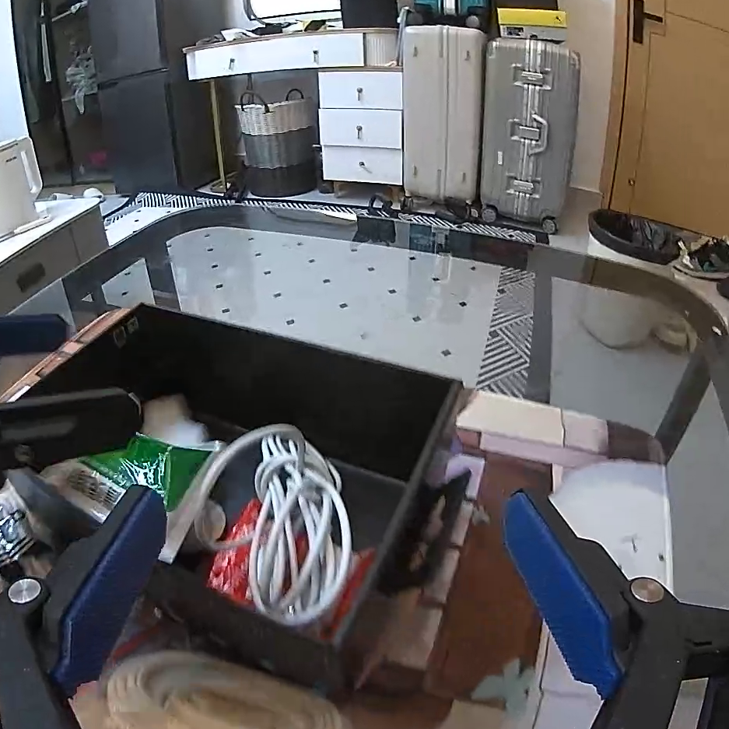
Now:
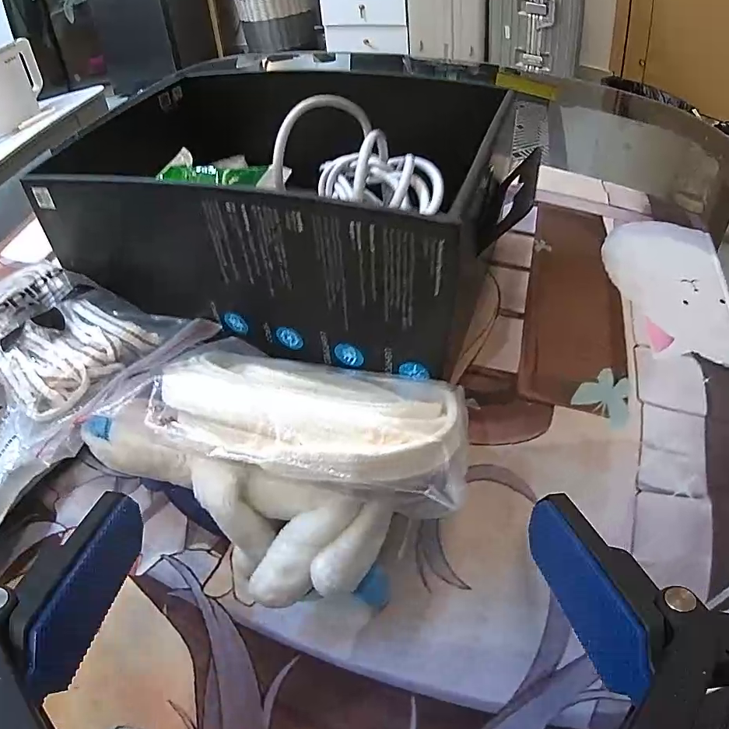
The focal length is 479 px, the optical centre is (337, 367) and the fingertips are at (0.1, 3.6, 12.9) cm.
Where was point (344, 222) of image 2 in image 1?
[249, 615]
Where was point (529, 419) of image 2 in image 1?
[429, 712]
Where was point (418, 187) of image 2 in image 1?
[327, 560]
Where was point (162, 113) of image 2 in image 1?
[116, 347]
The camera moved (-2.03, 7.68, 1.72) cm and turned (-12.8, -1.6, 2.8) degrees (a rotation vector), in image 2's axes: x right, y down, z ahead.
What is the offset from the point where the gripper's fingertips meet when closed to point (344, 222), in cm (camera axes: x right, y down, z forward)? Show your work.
Same point in image 1: (249, 615)
Lens distortion: too large to triangulate
Estimated depth ~ 11.2 cm
Right of the camera = (x - centre x) * depth / focal length = (344 - 337) * 11.2 / 479 = 0.2 cm
Down from the camera = (y - centre y) * depth / focal length = (222 - 367) * 11.2 / 479 = -3.4 cm
From the fingertips = (right, down, depth) - fingertips = (0.2, -3.4, 11.2) - (0.1, 3.6, 12.9) = (0.1, -7.0, -1.7) cm
Would the fingertips close on that exact spot? no
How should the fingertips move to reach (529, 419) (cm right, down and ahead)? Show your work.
Same point in image 1: (429, 712)
Lens distortion: too large to triangulate
Estimated depth ~ 15.0 cm
Right of the camera ~ 6.4 cm
Down from the camera ~ 1.7 cm
From the fingertips = (right, down, depth) - fingertips = (6.4, 1.7, 15.0) - (0.1, 3.6, 12.9) = (6.3, -1.9, 2.1) cm
Would the fingertips close on that exact spot? no
